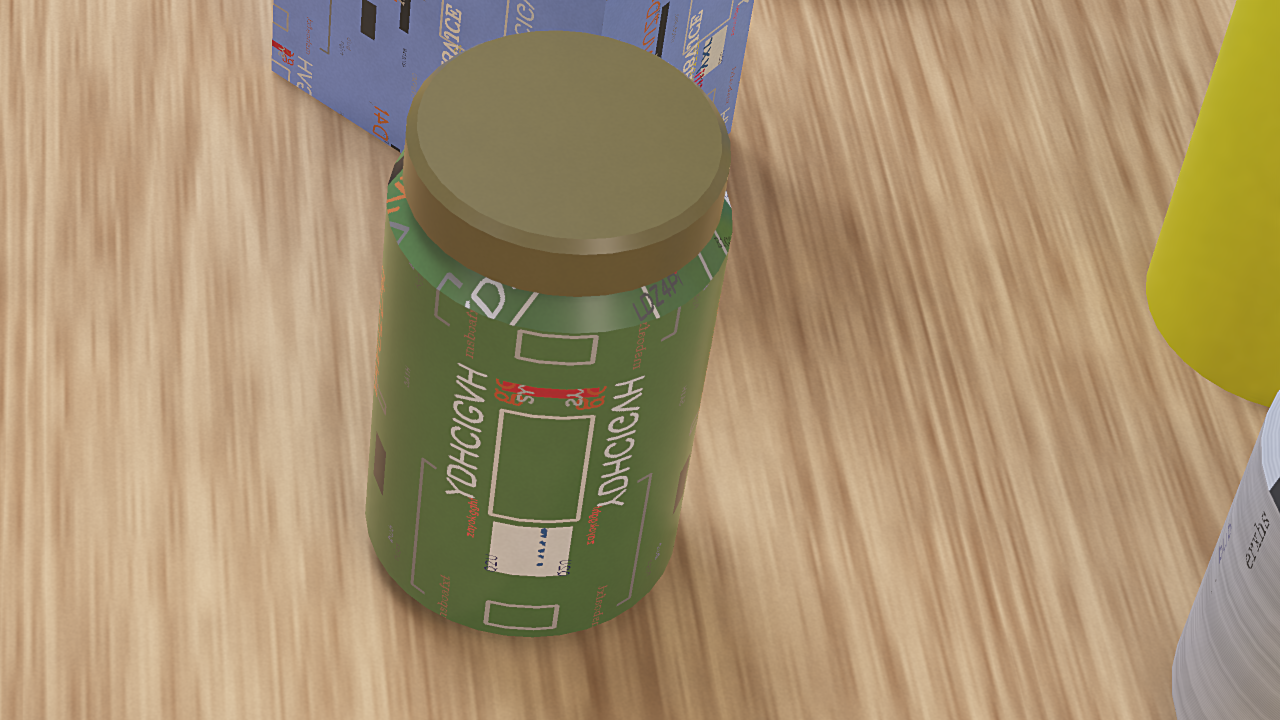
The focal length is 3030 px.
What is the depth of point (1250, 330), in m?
0.696
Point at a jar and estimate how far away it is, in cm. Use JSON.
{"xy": [544, 329], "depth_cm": 56.4}
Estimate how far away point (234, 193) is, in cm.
72.0
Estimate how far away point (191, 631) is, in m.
0.630
